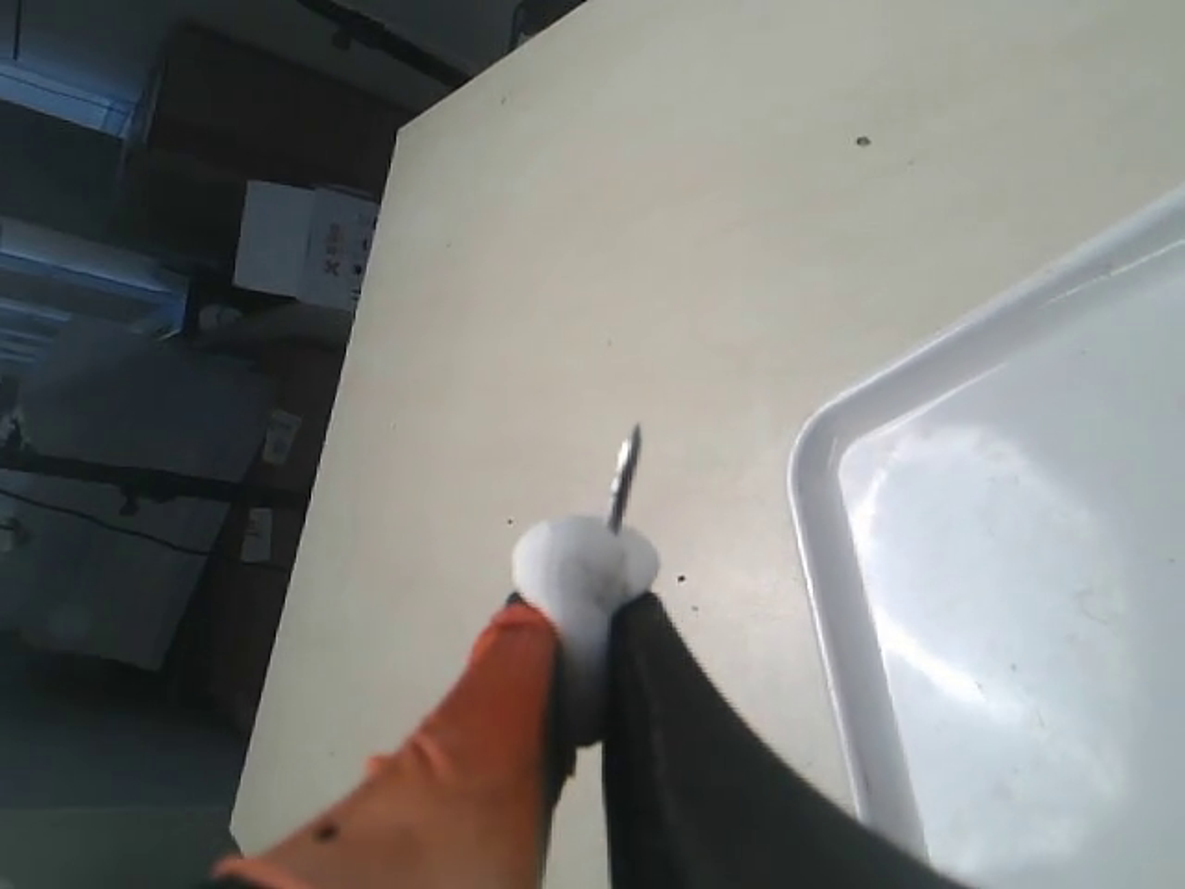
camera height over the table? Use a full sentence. The camera is 27.3 cm above the table.
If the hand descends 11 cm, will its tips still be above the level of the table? Yes
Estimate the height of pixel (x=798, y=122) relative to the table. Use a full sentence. Measured up from the table, pixel (x=798, y=122) is at 0.0 cm.
